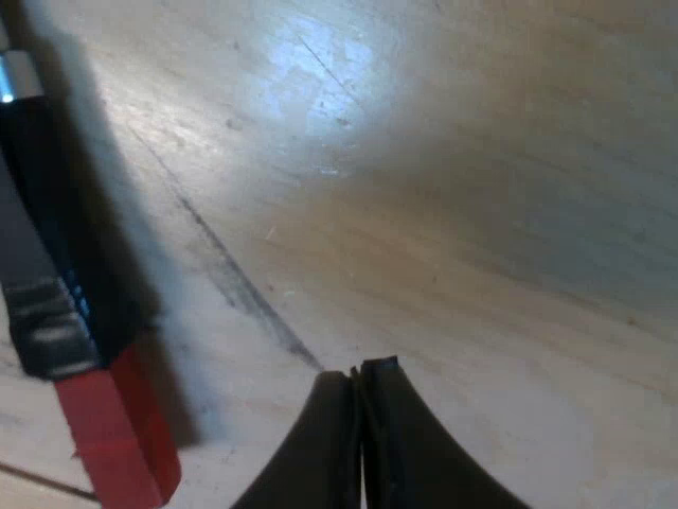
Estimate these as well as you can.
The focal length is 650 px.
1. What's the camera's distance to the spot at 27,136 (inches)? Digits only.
6.3
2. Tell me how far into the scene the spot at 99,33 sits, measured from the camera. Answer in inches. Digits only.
6.5
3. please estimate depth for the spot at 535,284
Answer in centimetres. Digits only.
17.8
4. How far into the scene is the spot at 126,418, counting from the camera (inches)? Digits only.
7.0
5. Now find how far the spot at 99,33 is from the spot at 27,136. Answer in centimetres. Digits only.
3.2
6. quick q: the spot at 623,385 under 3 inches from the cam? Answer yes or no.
No
